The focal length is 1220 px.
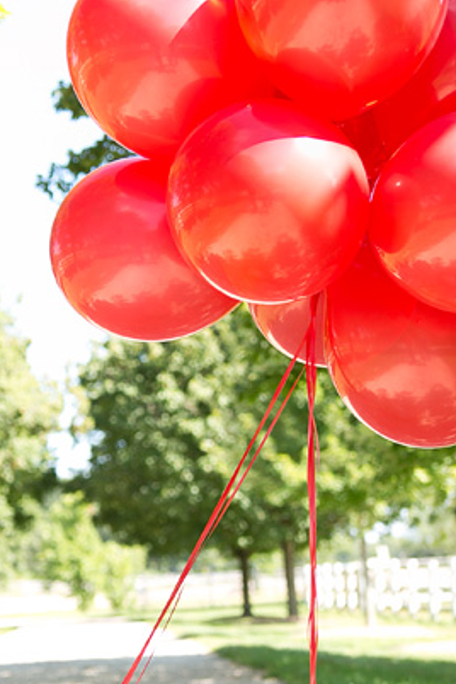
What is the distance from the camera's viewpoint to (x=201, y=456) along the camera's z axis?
2700cm

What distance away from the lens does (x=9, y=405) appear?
2785 cm

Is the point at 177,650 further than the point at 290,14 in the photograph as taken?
Yes

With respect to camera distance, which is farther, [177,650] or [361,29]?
[177,650]

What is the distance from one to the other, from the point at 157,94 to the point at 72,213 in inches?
18.9

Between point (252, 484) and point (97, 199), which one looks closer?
point (97, 199)

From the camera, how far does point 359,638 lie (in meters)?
20.4

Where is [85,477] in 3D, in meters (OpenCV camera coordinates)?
(-3.37, 3.21, 28.64)

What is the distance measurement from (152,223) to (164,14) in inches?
22.1

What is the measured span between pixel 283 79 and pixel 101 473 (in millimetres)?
25306

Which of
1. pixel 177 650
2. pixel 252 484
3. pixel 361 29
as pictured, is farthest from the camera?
pixel 252 484

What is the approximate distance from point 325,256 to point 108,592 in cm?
4793

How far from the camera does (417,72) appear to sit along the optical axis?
11.5 feet

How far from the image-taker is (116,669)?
16.5m

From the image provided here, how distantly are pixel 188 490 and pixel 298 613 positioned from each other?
266 inches

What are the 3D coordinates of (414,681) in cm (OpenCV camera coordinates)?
(185, 335, 1185)

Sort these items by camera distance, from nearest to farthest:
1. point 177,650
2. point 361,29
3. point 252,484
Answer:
point 361,29
point 177,650
point 252,484

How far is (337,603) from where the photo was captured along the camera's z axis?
107 ft

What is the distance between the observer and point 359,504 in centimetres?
2150

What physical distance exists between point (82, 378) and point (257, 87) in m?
26.2

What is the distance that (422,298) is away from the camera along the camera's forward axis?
323 cm

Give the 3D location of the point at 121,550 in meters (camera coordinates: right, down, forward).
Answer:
(-4.49, 8.81, 50.79)

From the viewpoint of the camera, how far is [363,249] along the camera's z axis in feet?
11.5
